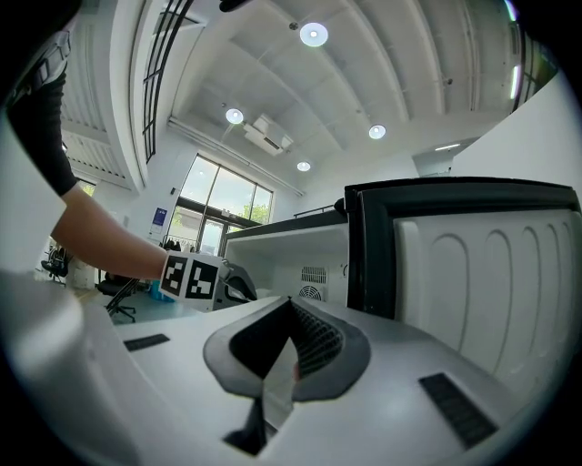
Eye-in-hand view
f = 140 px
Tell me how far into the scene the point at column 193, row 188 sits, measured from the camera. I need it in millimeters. 3502 mm.
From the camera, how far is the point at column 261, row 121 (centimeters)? 341.7 cm.
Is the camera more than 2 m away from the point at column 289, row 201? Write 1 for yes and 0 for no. 1
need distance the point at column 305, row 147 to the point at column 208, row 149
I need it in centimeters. 341.3 cm.
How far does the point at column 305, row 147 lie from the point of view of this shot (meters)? 4.741 m.
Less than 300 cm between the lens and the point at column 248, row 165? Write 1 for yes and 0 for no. 0
